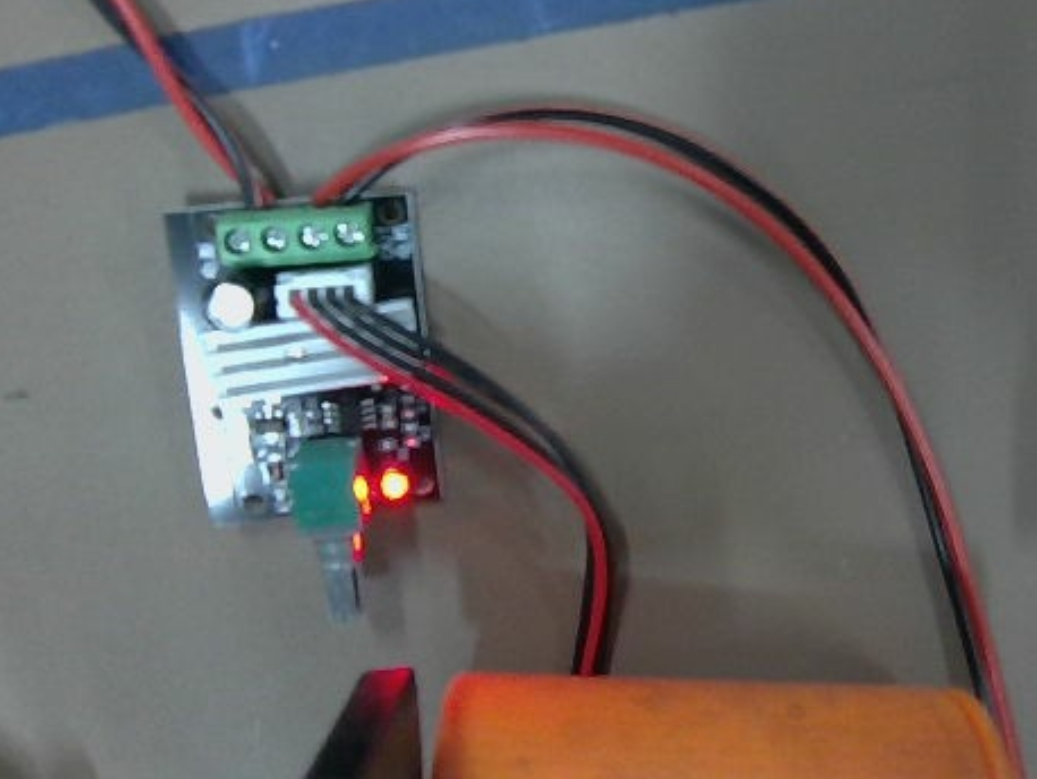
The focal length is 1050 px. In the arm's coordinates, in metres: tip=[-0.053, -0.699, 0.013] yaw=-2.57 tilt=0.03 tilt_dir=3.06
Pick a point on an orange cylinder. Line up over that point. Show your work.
Orange cylinder: at (549, 762)
Going straight down, the gripper lands at: (730, 688)
Error right in the picture ≈ -0.026 m
Error up in the picture ≈ 0.000 m
Picture right, in the arm's axes = (cos(yaw), sin(yaw)) = (cos(-2.57), sin(-2.57)) = (-0.841, -0.541)
Picture up, in the arm's axes = (-sin(yaw), cos(yaw)) = (0.541, -0.841)
Move = error right × picture right + error up × picture up = -0.026 × (-0.841, -0.541) + 0.000 × (0.541, -0.841) = (0.022, 0.014) m
New position = tip + move = (-0.053, -0.699) + (0.022, 0.014) = (-0.031, -0.685) m
Distance to move = √(0.022² + 0.014²) = 0.026 m
Already lined up (within 0.02 m)? 0.026 ≥ 0.02, so no
